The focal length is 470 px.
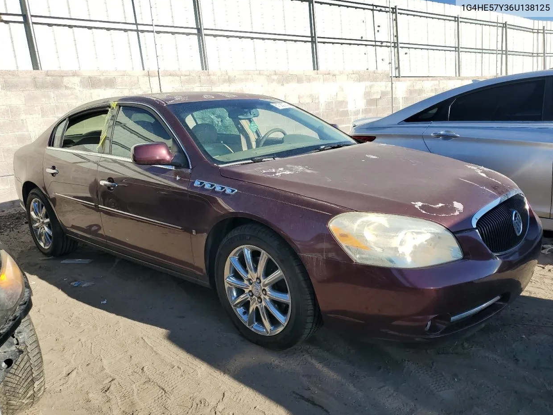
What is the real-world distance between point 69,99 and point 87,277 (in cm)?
434

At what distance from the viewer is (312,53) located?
1226cm

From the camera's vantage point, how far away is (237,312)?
294cm

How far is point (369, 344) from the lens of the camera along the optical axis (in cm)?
283

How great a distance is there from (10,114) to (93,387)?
578 cm

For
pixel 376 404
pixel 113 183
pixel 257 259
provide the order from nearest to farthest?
1. pixel 376 404
2. pixel 257 259
3. pixel 113 183

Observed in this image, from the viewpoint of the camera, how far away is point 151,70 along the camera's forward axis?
872cm

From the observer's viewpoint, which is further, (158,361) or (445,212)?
(158,361)

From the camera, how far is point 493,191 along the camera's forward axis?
9.02 ft

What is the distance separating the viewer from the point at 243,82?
9776mm

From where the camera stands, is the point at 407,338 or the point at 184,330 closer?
the point at 407,338

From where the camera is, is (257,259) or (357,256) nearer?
(357,256)

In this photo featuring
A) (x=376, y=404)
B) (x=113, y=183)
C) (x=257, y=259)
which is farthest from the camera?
(x=113, y=183)

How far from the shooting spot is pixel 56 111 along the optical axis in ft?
24.4

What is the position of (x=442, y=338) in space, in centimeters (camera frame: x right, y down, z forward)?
(83, 65, 232)

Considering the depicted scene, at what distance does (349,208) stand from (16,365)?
1745 millimetres

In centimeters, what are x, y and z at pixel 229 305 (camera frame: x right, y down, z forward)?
(-30, 62, 297)

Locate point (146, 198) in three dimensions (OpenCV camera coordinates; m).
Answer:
(-0.94, -0.07, 3.36)

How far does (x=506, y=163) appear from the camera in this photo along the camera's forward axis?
407 centimetres

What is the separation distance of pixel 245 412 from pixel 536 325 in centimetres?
191

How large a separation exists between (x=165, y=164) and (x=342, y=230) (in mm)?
1493

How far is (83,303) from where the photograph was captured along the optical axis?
3.74 metres

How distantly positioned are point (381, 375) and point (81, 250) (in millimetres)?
3775
